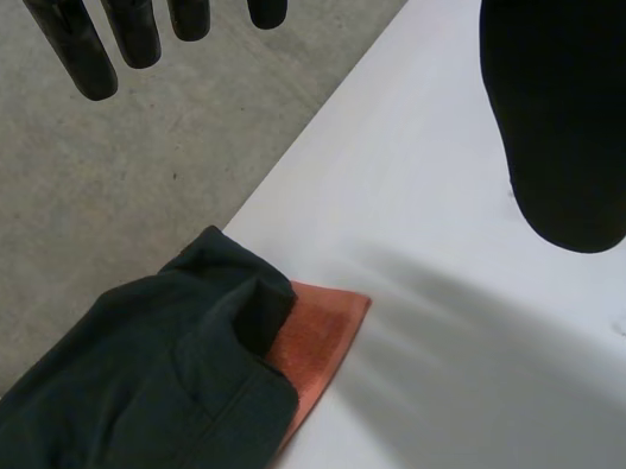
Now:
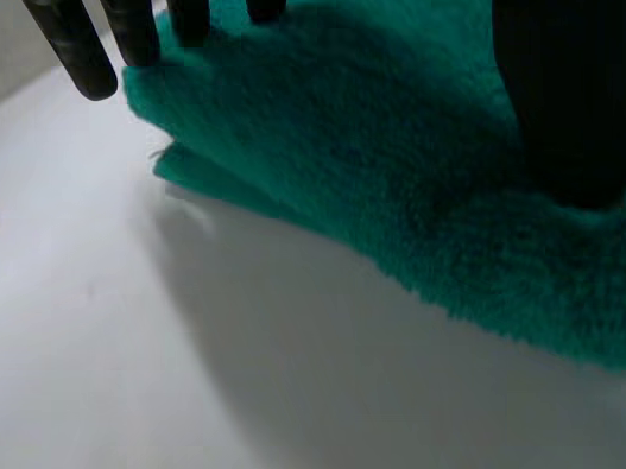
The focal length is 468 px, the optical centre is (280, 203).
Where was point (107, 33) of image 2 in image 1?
[310, 123]
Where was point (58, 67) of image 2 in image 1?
[277, 165]
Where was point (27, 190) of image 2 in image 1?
[391, 268]
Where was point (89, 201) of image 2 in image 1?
[501, 258]
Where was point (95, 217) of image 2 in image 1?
[533, 270]
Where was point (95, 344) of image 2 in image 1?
out of view
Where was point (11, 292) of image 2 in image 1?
[495, 360]
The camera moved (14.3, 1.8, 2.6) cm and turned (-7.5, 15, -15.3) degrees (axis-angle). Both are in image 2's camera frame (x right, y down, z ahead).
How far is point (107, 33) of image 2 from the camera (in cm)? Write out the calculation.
Same point in image 1: (310, 123)
Lens distortion: small
Corrected for the turn = (310, 123) rotated by (7.5, -15, 15.3) degrees = (216, 52)
Shift in x = 216 - 107 = 109 px
Pixels from centre = 216 - 280 = -64 px
Depth = (focal length × move right - pixels from centre × move ahead) / shift = (468 × 14.3 - (-64) × 2.6) / 109 = (6692.4 - (-166.4)) / 109 = 6858.8 / 109 = 62.9 cm
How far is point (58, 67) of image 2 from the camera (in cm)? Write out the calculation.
Same point in image 1: (277, 165)
Lens distortion: small
Corrected for the turn = (277, 165) rotated by (7.5, -15, 15.3) degrees = (171, 84)
Shift in x = 171 - 58 = 113 px
Pixels from centre = 171 - 280 = -109 px
Depth = (focal length × move right - pixels from centre × move ahead) / shift = (468 × 14.3 - (-109) × 2.6) / 113 = (6692.4 - (-283.4)) / 113 = 6975.8 / 113 = 61.7 cm
